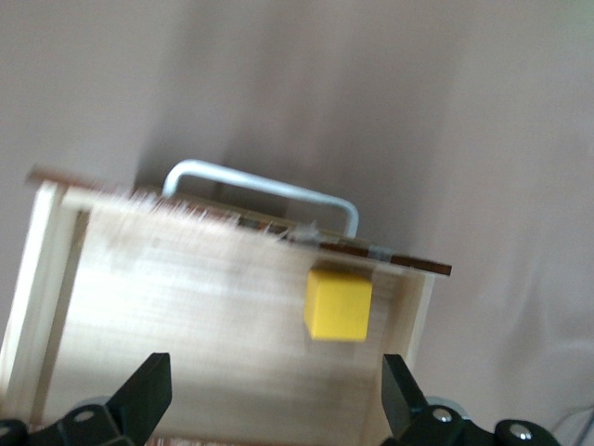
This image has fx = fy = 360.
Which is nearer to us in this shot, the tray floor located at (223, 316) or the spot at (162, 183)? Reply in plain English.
Of the tray floor located at (223, 316) and the spot at (162, 183), the one in front from the camera's view is the tray floor located at (223, 316).
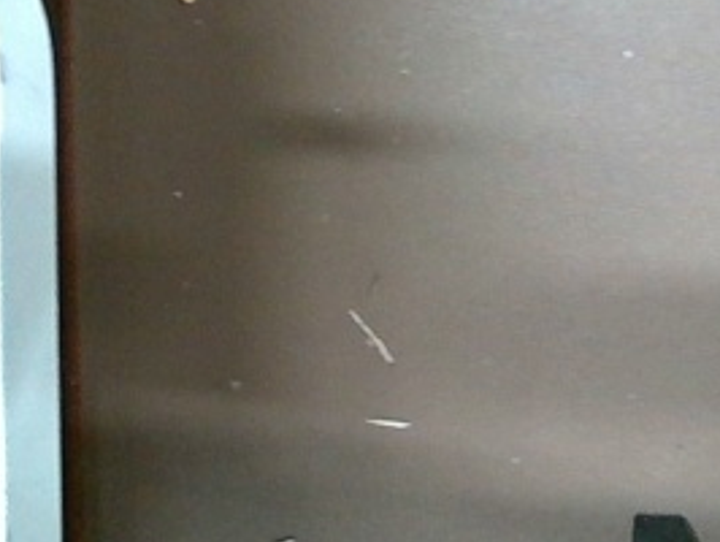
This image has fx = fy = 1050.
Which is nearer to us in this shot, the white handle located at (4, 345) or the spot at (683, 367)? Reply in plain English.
Of the white handle located at (4, 345) and the spot at (683, 367), the one in front from the camera's view is the white handle located at (4, 345).
